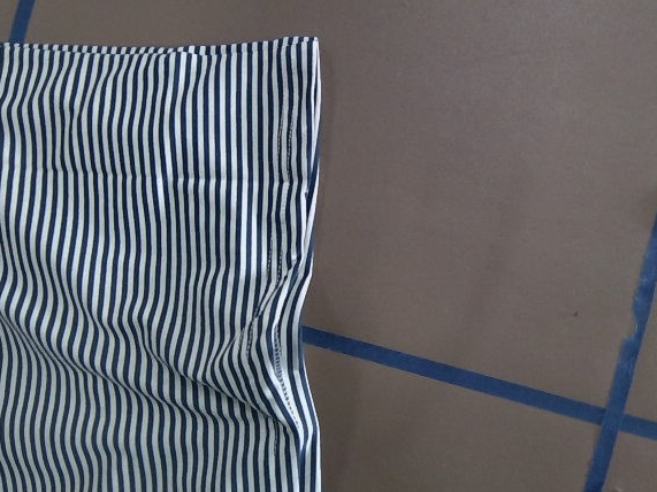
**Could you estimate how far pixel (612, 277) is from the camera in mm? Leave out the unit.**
298

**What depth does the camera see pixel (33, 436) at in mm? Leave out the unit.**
305

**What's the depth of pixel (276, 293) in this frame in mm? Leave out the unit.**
290

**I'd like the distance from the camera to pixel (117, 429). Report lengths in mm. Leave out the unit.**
299

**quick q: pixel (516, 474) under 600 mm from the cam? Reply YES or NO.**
YES

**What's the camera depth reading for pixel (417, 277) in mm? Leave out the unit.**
305

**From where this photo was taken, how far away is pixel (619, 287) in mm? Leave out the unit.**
298

